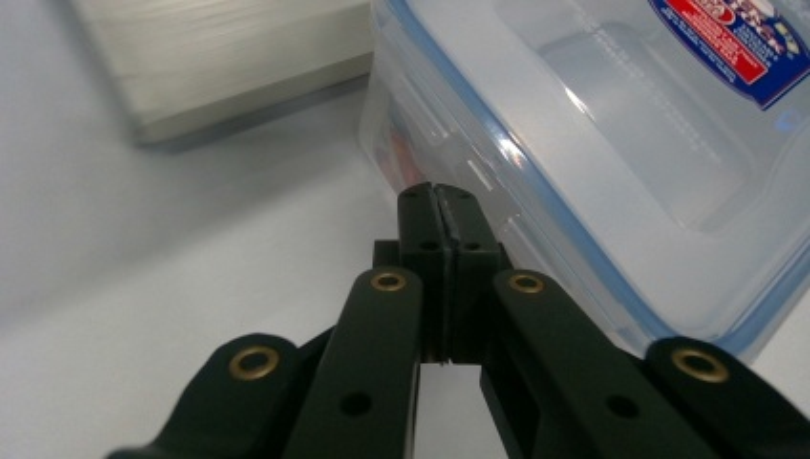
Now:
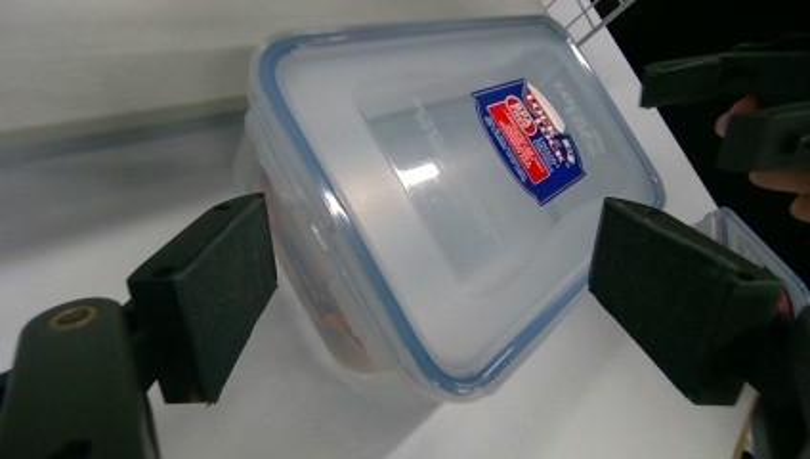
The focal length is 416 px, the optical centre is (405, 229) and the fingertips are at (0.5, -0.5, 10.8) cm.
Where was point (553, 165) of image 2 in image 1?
[768, 57]
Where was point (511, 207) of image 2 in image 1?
[722, 115]
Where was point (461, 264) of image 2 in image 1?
[667, 191]
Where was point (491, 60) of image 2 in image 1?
out of view
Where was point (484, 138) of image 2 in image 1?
[668, 35]
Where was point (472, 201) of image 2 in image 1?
[669, 112]
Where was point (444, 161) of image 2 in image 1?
[621, 67]
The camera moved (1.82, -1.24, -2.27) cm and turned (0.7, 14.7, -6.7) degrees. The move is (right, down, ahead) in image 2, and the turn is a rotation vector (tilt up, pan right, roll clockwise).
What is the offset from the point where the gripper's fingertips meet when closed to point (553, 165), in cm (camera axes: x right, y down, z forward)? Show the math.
In image 1: (768, 57)
Lens distortion: small
With the camera's turn undone = (768, 57) rotated by (-0.7, -14.7, 6.7) degrees = (624, 121)
Parallax in x = 624 - 553 = 71 px
Pixels from centre = 624 - 405 = 219 px
Depth = (focal length * move right - pixels from centre * move ahead) / parallax = (416 * 1.82 - 219 * (-2.27)) / 71 = (757.12 - (-497.13)) / 71 = 1254.25 / 71 = 17.7 cm
Right of the camera = (x - centre x) * depth / focal length = (553 - 405) * 17.7 / 416 = 6.3 cm
Down from the camera = (y - centre y) * depth / focal length = (165 - 229) * 17.7 / 416 = -2.7 cm
From the fingertips = (right, down, depth) - fingertips = (6.3, -2.7, 17.7) - (0.5, -0.5, 10.8) = (5.8, -2.2, 6.9) cm
Is that point where the fingertips would close? no
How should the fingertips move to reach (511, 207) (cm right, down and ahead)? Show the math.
In image 1: (722, 115)
Lens distortion: small
With the camera's turn undone = (722, 115) rotated by (-0.7, -14.7, 6.7) degrees = (587, 163)
Parallax in x = 587 - 511 = 76 px
Pixels from centre = 587 - 405 = 182 px
Depth = (focal length * move right - pixels from centre * move ahead) / parallax = (416 * 1.82 - 182 * (-2.27)) / 76 = (757.12 - (-413.14)) / 76 = 1170.26 / 76 = 15.4 cm
Right of the camera = (x - centre x) * depth / focal length = (511 - 405) * 15.4 / 416 = 3.9 cm
Down from the camera = (y - centre y) * depth / focal length = (207 - 229) * 15.4 / 416 = -0.8 cm
From the fingertips = (right, down, depth) - fingertips = (3.9, -0.8, 15.4) - (0.5, -0.5, 10.8) = (3.4, -0.3, 4.6) cm
Is that point where the fingertips would close? no
